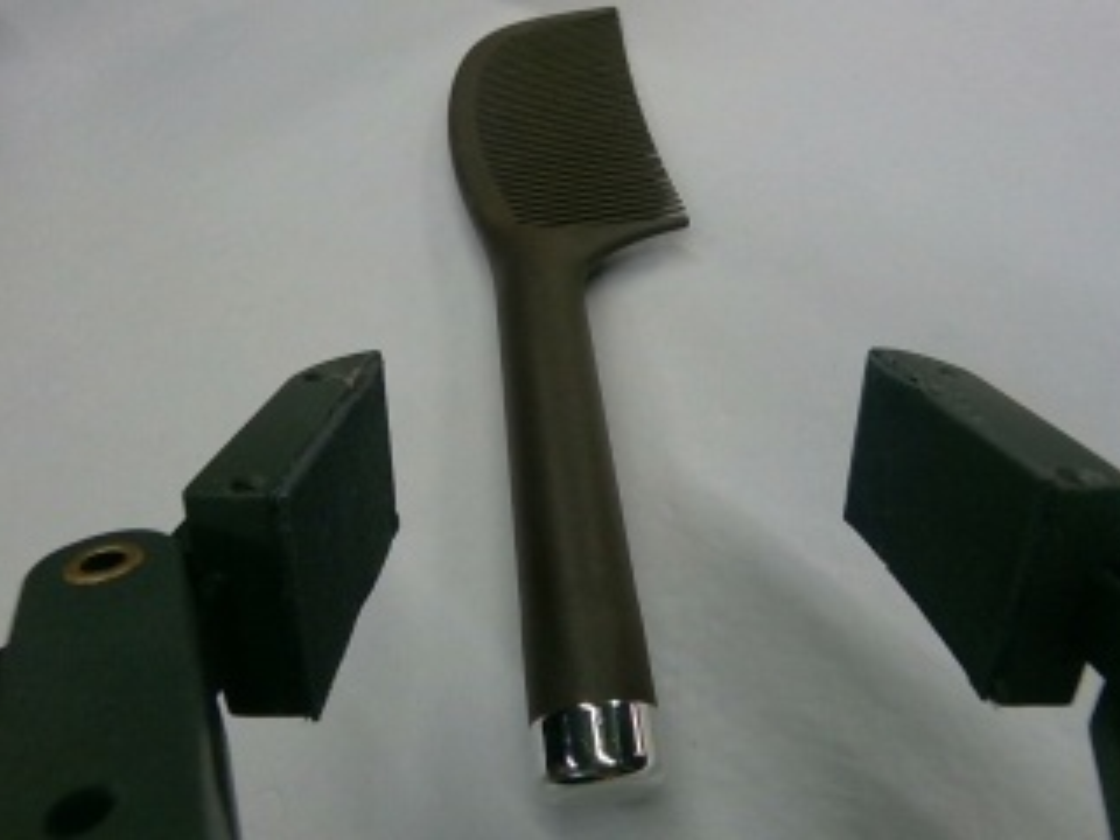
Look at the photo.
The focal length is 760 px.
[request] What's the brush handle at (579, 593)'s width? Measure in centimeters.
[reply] 1.7 centimeters.
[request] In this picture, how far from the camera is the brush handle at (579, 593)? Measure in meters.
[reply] 0.118 meters.
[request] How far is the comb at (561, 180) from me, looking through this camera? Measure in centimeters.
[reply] 18.5 centimeters.
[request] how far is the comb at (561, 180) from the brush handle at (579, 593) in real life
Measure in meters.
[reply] 0.109 meters.
